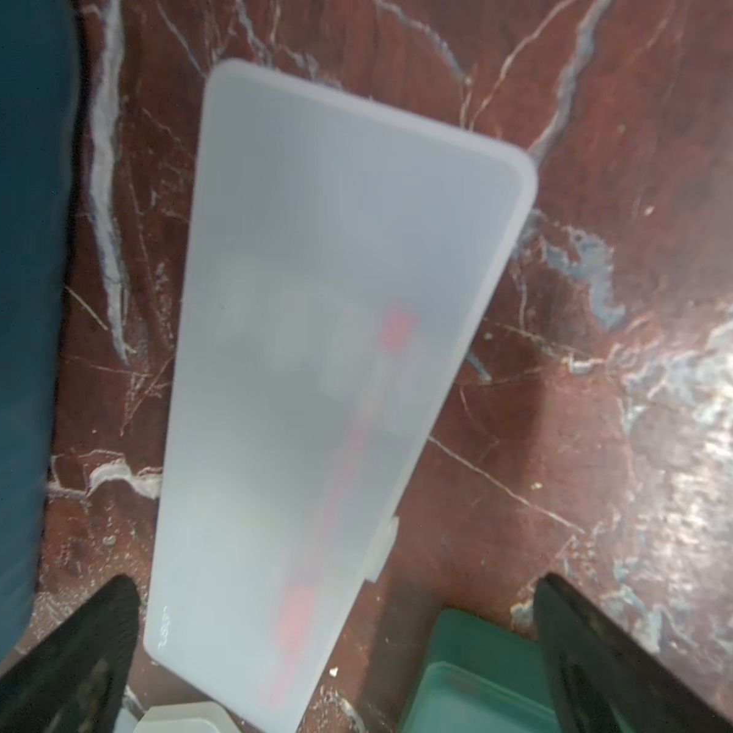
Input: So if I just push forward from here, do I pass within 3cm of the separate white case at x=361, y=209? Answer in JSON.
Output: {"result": false}
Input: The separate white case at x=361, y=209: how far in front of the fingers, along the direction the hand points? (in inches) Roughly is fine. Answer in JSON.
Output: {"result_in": 2}
